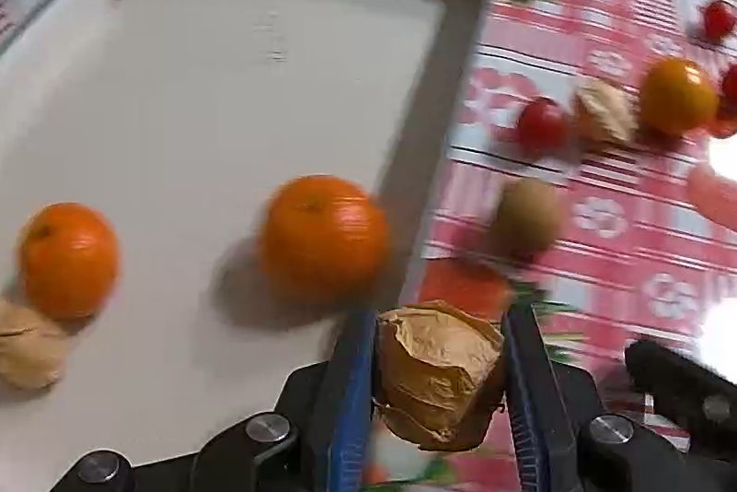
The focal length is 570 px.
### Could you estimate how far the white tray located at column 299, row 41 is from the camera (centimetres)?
Around 25.2 centimetres

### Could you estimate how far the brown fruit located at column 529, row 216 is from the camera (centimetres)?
Around 18.2 centimetres

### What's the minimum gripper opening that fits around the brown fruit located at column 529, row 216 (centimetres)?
Around 2.4 centimetres

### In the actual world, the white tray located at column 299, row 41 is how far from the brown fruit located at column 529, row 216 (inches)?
Around 5.5 inches

